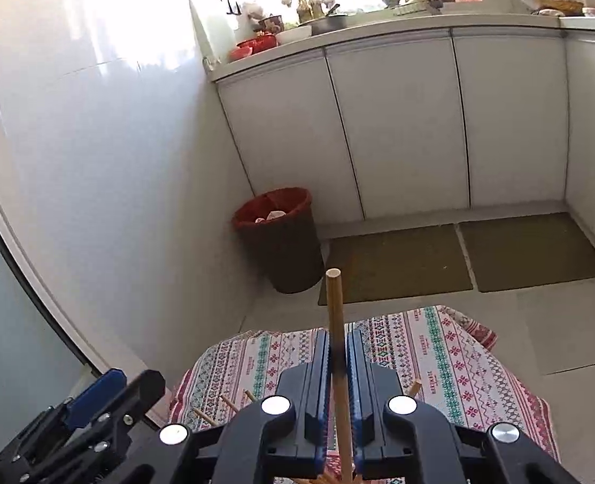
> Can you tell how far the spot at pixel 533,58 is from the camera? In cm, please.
72.1 cm
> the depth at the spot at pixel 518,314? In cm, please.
73.8 cm
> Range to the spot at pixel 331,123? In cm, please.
104.4 cm
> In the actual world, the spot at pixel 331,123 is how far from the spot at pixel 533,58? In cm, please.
71.8 cm
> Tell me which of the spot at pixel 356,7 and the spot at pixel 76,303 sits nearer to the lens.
The spot at pixel 76,303
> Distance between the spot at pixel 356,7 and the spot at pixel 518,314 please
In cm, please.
144.9 cm
